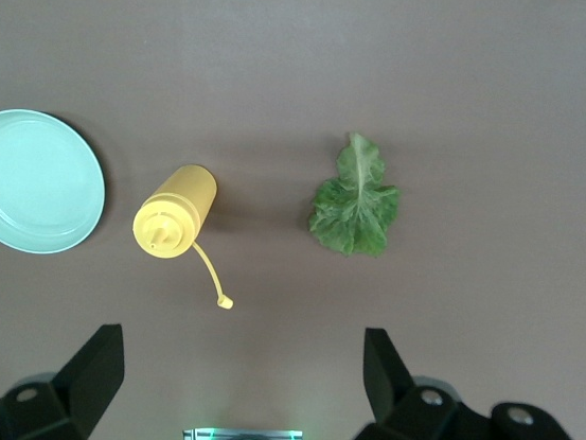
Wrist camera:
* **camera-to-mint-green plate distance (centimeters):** 56.1
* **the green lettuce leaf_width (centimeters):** 10.9
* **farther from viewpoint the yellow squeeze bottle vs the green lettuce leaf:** green lettuce leaf
